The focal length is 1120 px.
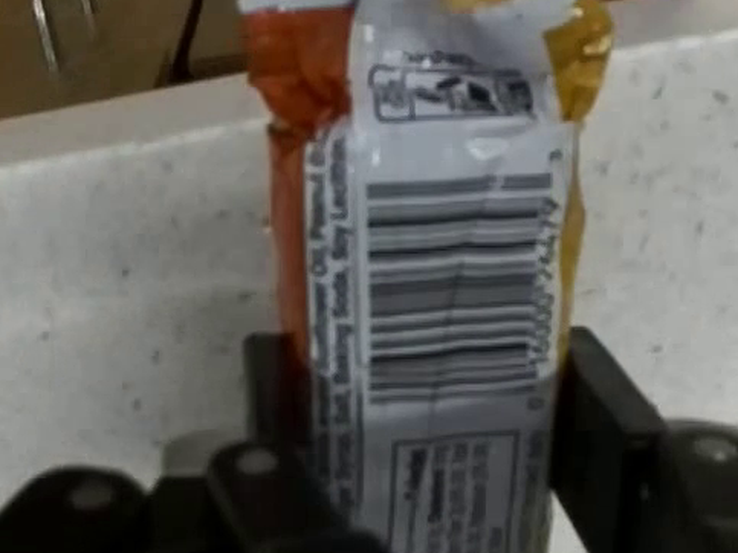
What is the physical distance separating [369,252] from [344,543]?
50 mm

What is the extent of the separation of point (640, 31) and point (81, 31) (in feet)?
1.04

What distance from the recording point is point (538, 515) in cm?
16.2

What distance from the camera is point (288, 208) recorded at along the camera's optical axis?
0.15 meters

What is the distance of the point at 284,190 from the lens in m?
0.15

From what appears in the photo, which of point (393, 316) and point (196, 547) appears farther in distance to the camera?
point (393, 316)

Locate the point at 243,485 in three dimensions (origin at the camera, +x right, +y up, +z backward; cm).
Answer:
(-1.4, -2.3, -12.1)

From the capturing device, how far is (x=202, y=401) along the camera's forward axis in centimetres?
21.0

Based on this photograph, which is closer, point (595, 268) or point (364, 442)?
point (364, 442)

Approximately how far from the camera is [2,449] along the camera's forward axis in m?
0.21

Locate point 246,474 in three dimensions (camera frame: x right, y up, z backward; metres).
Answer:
(-0.014, -0.022, -0.123)

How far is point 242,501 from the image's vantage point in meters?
0.12

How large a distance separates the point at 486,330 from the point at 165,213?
69mm

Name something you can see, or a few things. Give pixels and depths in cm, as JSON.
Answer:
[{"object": "wrapped snack bar", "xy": [454, 203], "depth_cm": 14.4}]

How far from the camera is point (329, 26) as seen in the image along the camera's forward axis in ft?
0.47

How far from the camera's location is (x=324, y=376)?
0.15 m

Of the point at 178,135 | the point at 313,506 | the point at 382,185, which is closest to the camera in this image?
the point at 313,506

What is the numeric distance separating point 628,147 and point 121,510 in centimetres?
11.7
